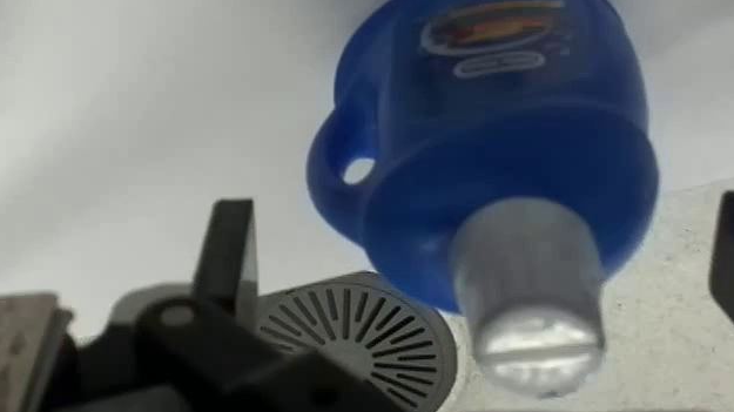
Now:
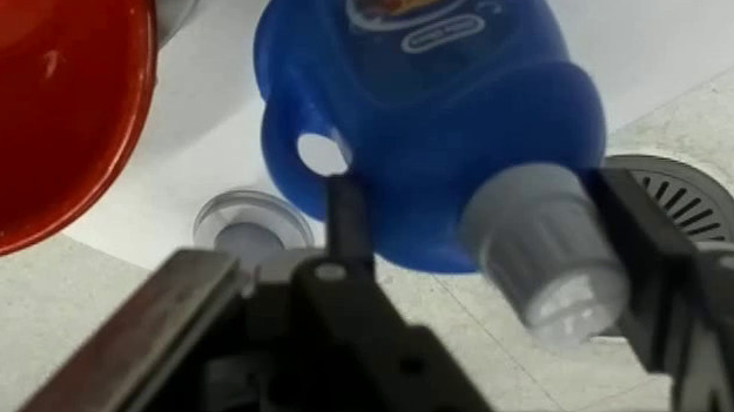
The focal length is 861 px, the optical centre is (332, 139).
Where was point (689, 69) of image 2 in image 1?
[331, 258]
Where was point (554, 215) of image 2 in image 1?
moved
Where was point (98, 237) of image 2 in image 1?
out of view
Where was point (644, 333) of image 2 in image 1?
on the gripper
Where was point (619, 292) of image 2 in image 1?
on the gripper
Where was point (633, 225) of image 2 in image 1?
on the gripper
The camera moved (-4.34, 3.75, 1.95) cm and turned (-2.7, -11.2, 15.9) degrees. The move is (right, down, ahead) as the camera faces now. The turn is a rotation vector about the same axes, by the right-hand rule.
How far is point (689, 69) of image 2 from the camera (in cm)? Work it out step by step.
Match in image 1: (331, 258)
Lens distortion: small
Corrected for the turn = (331, 258) rotated by (2.7, 11.2, -15.9) degrees = (527, 192)
Shift in x = 527 − 689 = -162 px
Pixels from centre = 527 − 332 = 195 px
Depth = (focal length × move right − pixels from centre × move ahead) ÷ shift = (861 × (-4.34) − 195 × 1.95) ÷ (-162) = (-3736.74 − 380.25) ÷ (-162) = -4116.99 ÷ (-162) = 25.4 cm
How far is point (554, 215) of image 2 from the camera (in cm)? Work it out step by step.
Match in image 1: it moved, so can't triangulate
Depth ≈ 14.7 cm
